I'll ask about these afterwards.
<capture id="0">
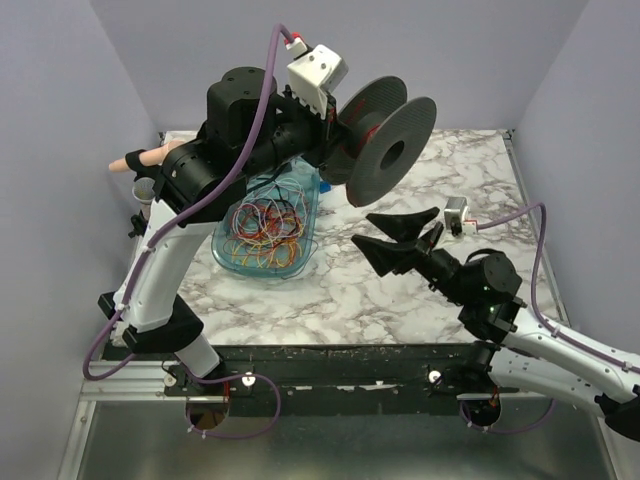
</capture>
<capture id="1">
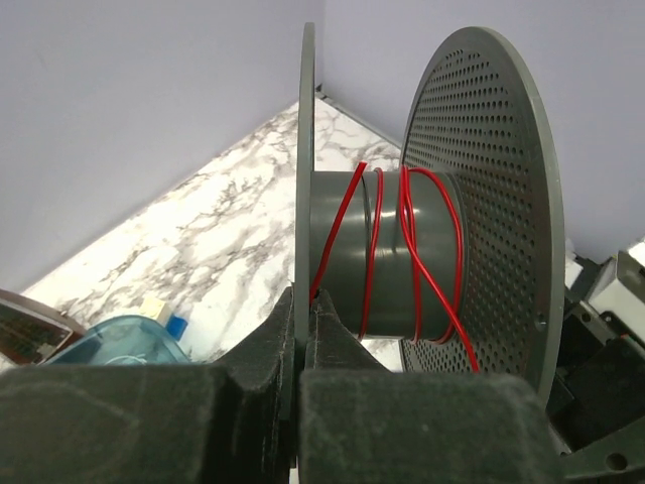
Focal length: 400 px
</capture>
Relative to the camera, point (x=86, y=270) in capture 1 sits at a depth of 27.7 in.
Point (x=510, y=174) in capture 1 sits 4.8 in from the camera.
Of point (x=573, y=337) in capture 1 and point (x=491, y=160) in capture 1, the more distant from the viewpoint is point (x=573, y=337) in capture 1.
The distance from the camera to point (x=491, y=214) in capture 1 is 5.2 in.
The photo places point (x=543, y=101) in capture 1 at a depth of 25.7 in.
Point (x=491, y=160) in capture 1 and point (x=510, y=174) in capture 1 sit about 0.6 in from each other.
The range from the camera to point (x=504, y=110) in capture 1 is 4.9 in.
